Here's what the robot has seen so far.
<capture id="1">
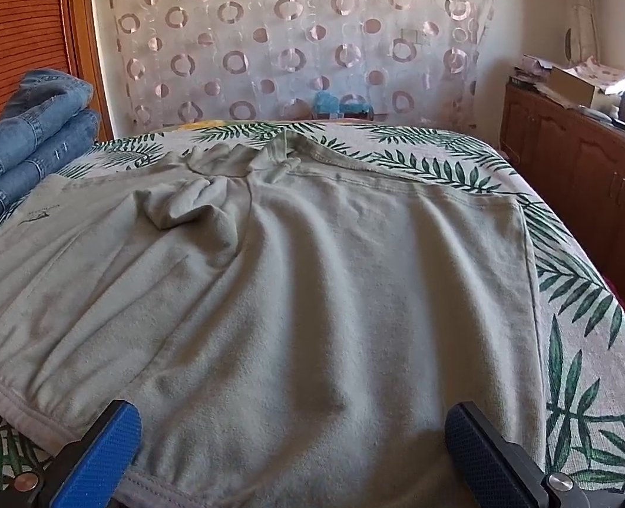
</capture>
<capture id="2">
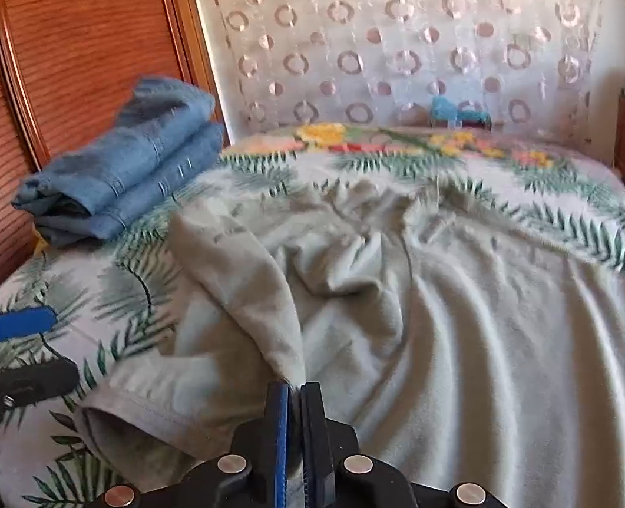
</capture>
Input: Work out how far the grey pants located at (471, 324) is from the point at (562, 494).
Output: approx 9.4 cm
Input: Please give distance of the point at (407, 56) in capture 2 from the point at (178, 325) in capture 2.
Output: It's about 198.8 cm.
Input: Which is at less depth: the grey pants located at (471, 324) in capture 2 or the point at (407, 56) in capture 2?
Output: The grey pants located at (471, 324) in capture 2, it seems.
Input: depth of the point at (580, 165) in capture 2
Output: It's about 98.2 cm away.
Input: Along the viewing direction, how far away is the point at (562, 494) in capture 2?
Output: I'd estimate 8.6 cm.
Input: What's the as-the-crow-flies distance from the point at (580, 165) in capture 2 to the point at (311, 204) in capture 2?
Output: roughly 117.4 cm
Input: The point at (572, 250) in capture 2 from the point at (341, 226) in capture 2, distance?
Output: I get 17.0 cm.
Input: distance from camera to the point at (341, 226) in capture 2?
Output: Its depth is about 26.7 cm.
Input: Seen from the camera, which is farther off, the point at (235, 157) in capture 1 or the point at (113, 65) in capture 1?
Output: The point at (113, 65) in capture 1 is further.
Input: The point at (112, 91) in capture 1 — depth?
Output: I'd say 192.8 cm.
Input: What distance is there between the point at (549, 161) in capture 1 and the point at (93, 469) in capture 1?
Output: Approximately 183.4 cm.
